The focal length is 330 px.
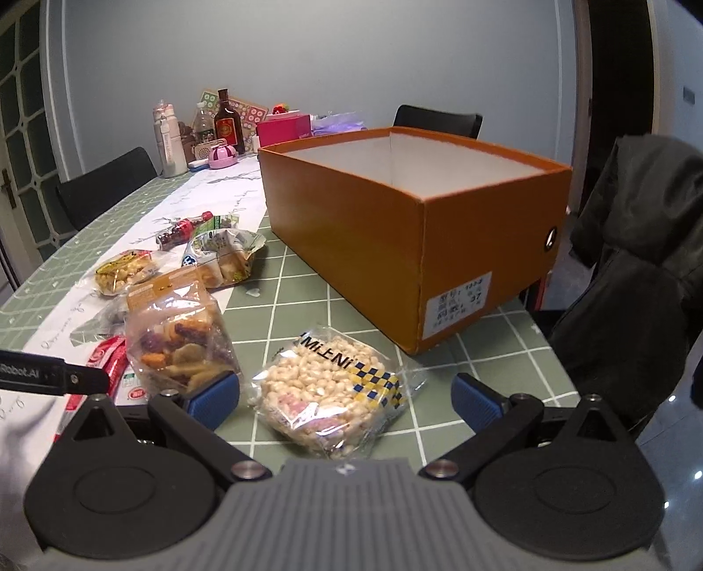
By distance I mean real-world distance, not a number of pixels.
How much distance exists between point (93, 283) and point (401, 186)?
0.495 meters

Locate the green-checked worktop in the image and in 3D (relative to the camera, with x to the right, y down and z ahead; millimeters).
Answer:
[308,281], at (-40, -14, 328)

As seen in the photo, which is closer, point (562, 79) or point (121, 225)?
point (121, 225)

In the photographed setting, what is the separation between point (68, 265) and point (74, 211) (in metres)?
0.366

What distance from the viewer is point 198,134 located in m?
1.005

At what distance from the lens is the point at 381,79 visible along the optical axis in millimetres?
973

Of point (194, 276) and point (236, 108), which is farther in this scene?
point (236, 108)

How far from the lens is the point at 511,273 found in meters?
0.255

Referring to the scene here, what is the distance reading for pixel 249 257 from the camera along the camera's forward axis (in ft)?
1.031

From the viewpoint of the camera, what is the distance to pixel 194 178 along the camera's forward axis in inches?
32.15

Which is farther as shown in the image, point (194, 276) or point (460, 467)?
point (194, 276)

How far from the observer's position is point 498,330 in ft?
0.809

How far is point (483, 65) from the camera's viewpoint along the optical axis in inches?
36.73

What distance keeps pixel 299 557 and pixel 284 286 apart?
299 mm

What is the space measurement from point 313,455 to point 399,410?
0.058 meters

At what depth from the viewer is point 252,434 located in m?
0.187

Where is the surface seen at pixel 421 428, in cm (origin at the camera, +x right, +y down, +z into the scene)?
(4.4, 8.0, 18.3)

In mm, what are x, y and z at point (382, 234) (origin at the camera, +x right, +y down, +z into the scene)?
(22, -40, 209)
